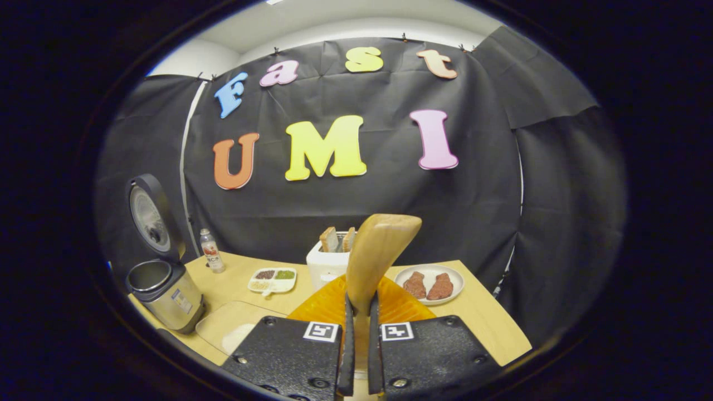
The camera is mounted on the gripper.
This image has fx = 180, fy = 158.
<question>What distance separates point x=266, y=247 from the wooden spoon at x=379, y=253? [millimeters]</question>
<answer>Approximately 826 millimeters</answer>
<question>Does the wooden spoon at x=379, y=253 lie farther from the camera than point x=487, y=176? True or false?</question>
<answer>False</answer>
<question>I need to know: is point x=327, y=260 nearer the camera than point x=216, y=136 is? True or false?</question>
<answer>True</answer>
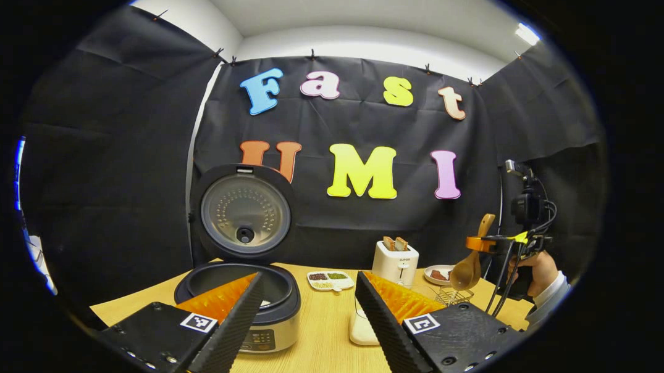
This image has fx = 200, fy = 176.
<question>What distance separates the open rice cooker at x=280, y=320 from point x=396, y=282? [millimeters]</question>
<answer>Approximately 427 millimeters</answer>
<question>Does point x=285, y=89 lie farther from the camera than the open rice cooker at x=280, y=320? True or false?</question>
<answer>True</answer>
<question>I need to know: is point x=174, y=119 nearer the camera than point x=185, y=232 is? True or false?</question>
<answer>True</answer>
